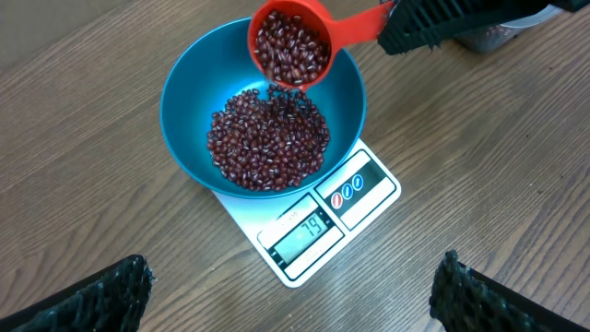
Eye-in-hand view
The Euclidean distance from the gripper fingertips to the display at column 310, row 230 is 20 centimeters.
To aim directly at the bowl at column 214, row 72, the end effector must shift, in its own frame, up.
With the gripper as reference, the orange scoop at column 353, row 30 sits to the right.
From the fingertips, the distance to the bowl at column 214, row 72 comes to 25 centimeters.
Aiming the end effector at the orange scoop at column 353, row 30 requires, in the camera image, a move up.
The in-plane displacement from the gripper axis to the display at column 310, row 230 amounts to 1 centimeter to the right and 11 centimeters down.
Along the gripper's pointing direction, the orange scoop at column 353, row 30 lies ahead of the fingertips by 14 centimeters.
